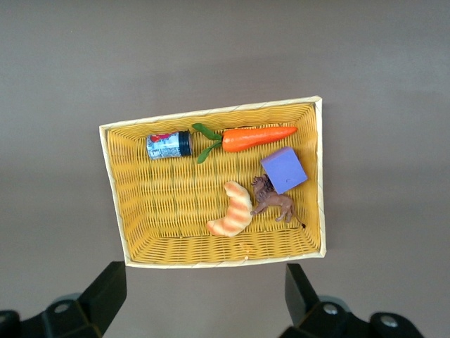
What is the up/down distance the TCP must travel in the tool frame to align with the yellow basket near (x=112, y=176)?
=> up: 0.8 cm
Quick check: fingertips to the yellow basket near (x=112, y=176), along the approach axis, how far?
=> approximately 34.5 cm
The gripper must shift which way to line up with the yellow basket near (x=112, y=176), left or right?
=> left
